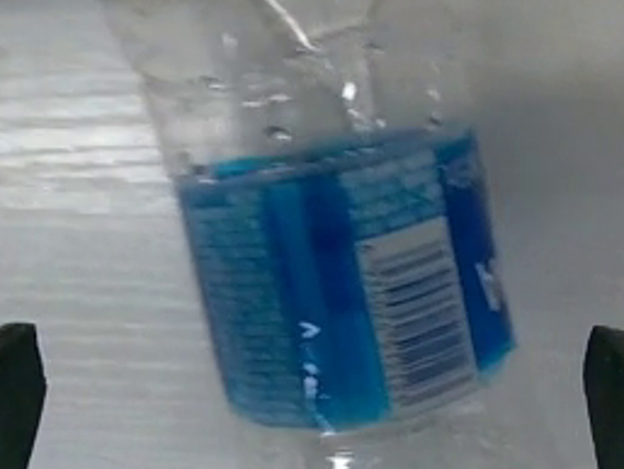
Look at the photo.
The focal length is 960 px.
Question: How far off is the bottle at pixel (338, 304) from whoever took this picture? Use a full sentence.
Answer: The distance from the camera to the bottle at pixel (338, 304) is 15.5 cm.

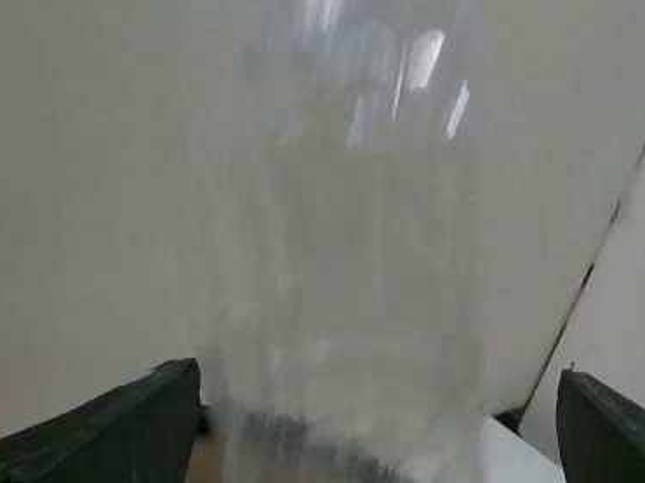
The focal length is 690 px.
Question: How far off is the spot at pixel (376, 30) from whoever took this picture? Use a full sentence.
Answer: The distance from the camera to the spot at pixel (376, 30) is 35.6 cm.

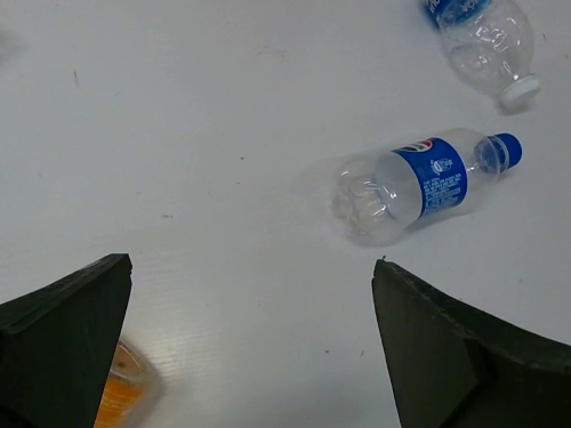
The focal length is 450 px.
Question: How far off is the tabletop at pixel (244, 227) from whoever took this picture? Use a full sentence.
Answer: The distance from the camera to the tabletop at pixel (244, 227) is 34.8 cm.

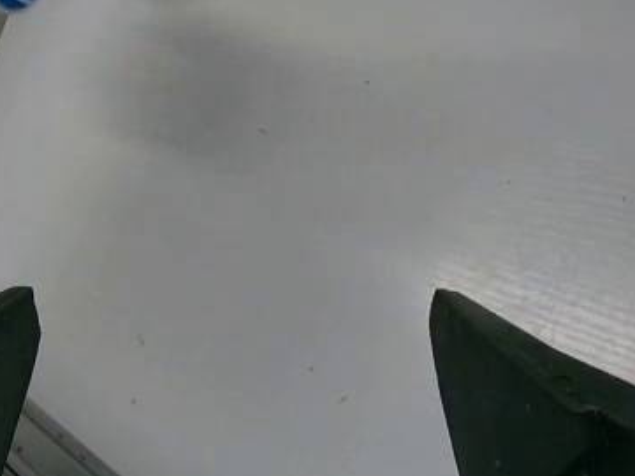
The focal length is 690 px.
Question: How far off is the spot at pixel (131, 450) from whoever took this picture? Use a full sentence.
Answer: The distance from the camera to the spot at pixel (131, 450) is 43.7 cm.

